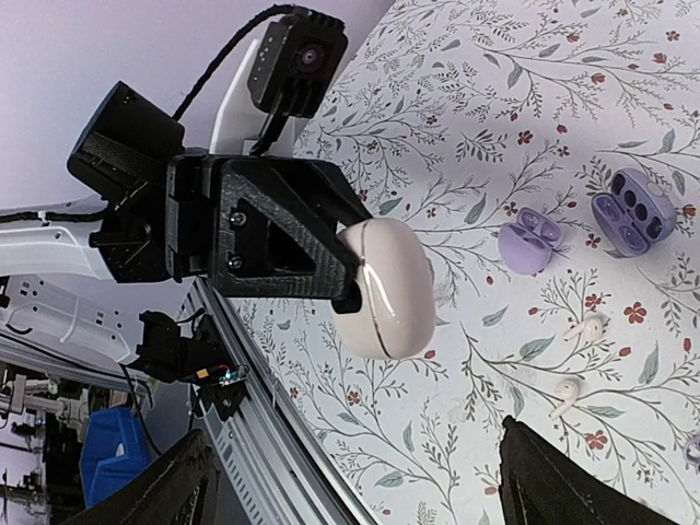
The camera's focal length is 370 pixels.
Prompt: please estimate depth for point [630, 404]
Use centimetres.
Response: approx. 19.8 cm

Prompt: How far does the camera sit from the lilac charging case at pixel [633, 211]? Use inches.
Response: approx. 8.7 in

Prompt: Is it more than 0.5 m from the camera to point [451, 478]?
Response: no

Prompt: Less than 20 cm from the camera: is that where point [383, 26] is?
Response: no

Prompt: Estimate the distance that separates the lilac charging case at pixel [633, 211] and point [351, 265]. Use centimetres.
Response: approx. 23.2 cm

